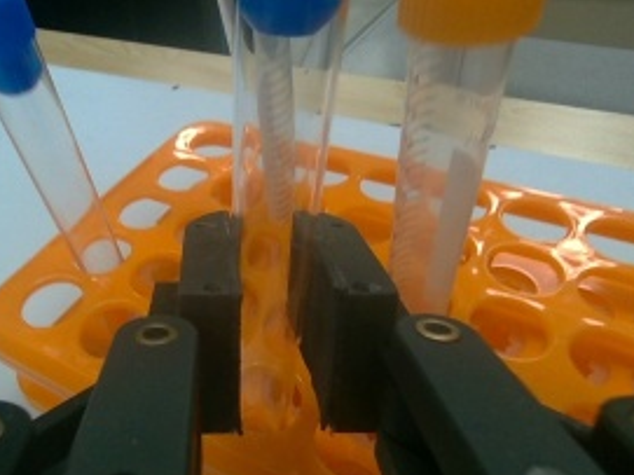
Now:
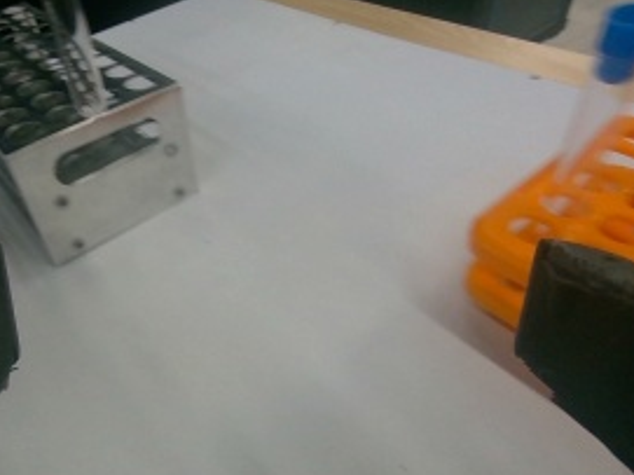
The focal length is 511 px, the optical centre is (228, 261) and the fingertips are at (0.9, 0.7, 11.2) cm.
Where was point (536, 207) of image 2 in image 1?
[69, 269]
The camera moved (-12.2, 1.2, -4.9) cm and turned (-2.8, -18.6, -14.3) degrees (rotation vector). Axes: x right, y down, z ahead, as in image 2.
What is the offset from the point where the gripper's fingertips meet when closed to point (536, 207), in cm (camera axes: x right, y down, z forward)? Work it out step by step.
Same point in image 1: (69, 269)
Lens distortion: small
Corrected for the turn = (69, 269) rotated by (2.8, 18.6, 14.3) degrees = (244, 227)
Disparity in x = 244 - 536 = -292 px
Pixels from centre = 244 - 228 = 16 px
Depth = (focal length * move right - pixels from centre * move ahead) / disparity = (511 * (-12.2) - 16 * (-4.9)) / (-292) = (-6234.2 - (-78.4)) / (-292) = -6155.8 / (-292) = 21.1 cm
Right of the camera: about 12.9 cm
Down from the camera: about -2.3 cm
From the fingertips = (right, down, depth) - fingertips = (12.9, -2.3, 21.1) - (0.9, 0.7, 11.2) = (12.0, -3.0, 9.9) cm
Between the fingers? no
